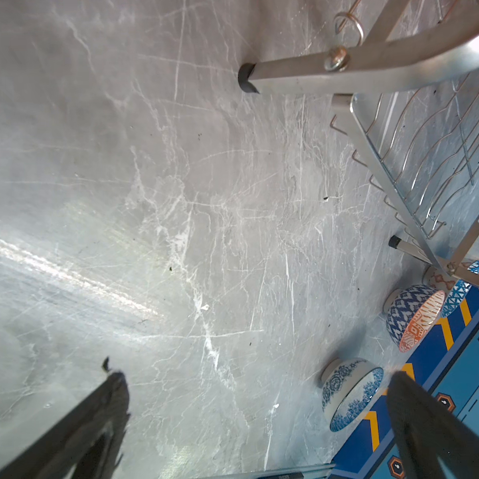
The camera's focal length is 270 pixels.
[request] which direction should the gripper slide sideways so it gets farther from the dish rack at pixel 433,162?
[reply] Left.
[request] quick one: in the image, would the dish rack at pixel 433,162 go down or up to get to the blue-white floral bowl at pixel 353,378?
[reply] Down.
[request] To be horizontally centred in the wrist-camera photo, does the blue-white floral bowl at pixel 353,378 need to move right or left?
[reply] Left.
